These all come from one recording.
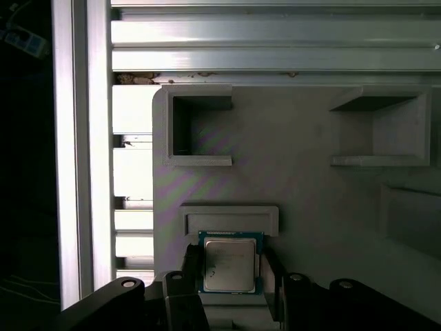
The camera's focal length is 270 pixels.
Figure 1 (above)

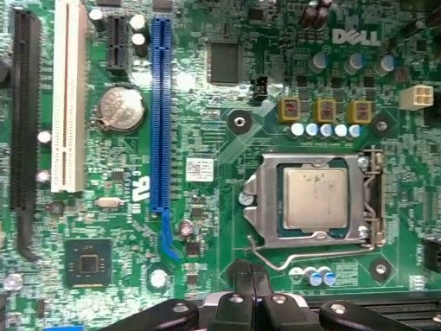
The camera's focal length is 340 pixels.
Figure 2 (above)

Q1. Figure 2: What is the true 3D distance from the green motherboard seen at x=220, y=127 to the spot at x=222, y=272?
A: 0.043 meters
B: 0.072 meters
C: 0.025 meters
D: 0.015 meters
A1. B

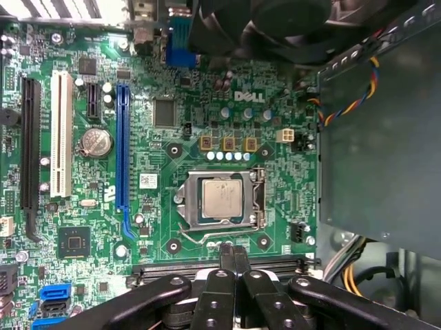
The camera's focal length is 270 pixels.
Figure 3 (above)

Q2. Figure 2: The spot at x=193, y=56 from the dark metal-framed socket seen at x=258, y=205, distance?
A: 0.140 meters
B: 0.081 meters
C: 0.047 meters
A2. B

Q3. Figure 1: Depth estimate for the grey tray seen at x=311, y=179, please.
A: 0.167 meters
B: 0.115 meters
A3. A

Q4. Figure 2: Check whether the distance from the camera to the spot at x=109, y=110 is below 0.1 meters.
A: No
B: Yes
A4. A

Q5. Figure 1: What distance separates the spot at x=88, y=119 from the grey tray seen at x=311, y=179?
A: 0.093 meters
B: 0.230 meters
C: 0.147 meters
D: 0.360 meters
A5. C

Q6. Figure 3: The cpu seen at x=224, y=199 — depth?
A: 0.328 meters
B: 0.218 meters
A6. B

